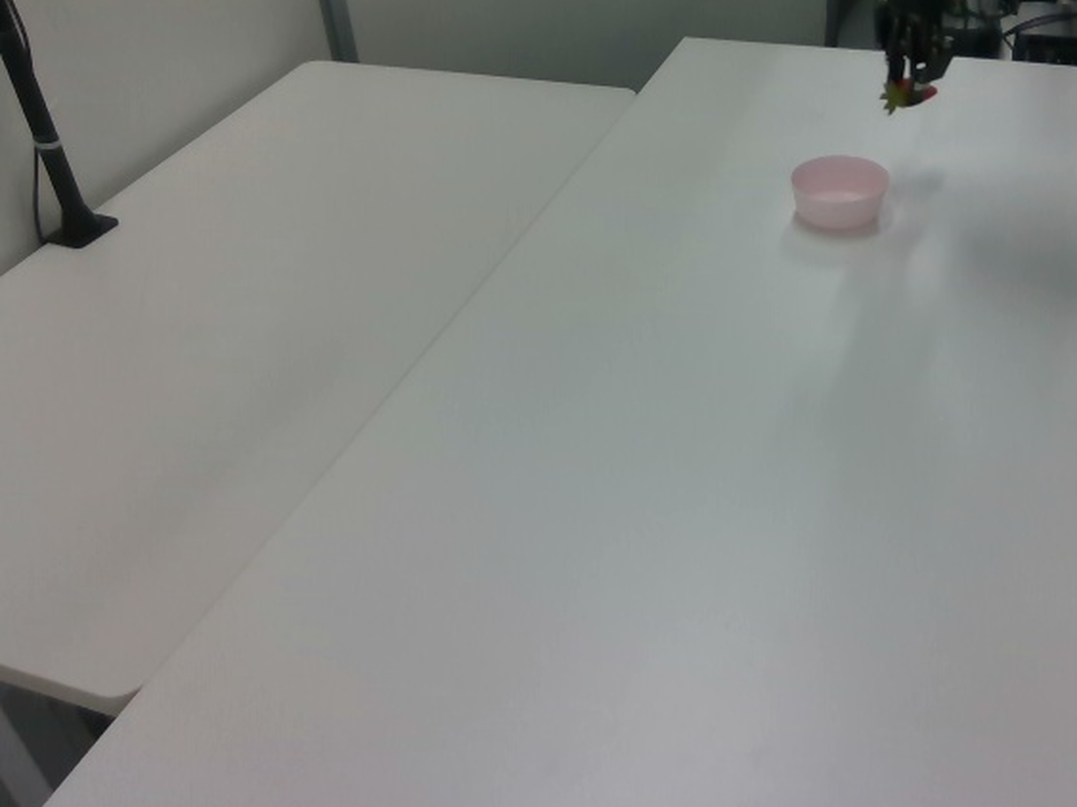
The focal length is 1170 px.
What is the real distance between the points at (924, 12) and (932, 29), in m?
0.026
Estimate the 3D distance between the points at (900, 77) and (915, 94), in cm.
4.9
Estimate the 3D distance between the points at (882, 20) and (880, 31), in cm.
1.4
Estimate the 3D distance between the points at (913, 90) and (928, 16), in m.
0.103
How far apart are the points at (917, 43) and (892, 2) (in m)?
0.059
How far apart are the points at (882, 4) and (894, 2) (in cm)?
7.8
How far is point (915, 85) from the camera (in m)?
1.397
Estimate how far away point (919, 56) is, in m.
1.371
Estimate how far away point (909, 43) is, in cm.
136.2
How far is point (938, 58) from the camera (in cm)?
133.0
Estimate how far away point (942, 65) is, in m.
1.348
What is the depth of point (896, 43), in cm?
139.7
